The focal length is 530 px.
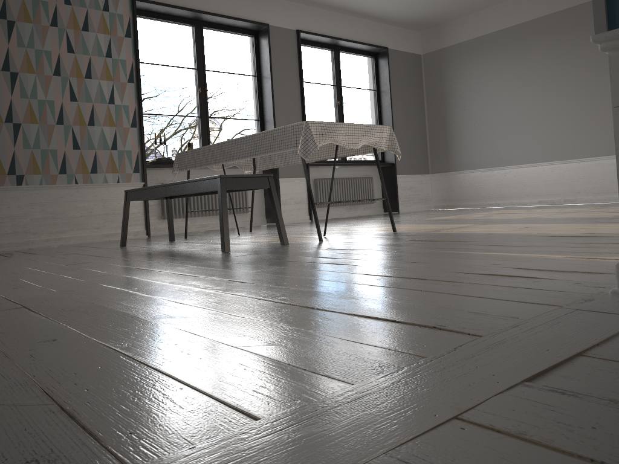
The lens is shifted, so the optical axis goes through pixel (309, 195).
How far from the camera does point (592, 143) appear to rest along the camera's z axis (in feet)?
22.9

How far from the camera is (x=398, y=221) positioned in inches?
219

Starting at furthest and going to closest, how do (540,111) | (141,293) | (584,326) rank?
1. (540,111)
2. (141,293)
3. (584,326)

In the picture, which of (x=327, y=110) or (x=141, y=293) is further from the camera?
(x=327, y=110)

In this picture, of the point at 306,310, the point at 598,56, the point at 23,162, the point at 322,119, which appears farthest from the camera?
the point at 322,119

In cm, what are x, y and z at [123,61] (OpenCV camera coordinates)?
(-201, -144, 575)

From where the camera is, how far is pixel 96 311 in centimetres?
144

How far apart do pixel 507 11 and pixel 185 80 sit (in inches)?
1387

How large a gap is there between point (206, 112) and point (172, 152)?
3400 cm

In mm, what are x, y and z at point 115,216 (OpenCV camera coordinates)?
(-2033, 222, 5612)

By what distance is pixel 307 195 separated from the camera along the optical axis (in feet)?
23.9

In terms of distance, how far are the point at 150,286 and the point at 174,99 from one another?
3966 cm

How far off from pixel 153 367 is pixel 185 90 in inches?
1624

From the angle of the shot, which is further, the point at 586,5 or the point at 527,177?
the point at 527,177

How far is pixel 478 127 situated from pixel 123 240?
19.3ft

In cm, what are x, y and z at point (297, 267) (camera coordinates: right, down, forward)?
(-5, 29, 215)

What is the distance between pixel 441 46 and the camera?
343 inches

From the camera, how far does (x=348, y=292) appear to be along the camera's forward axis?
150cm

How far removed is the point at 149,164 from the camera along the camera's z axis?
5.93m

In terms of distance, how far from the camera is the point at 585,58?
23.0ft

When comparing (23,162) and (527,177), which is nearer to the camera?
(23,162)

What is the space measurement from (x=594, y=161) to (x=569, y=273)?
618cm

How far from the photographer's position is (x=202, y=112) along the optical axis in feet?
21.5
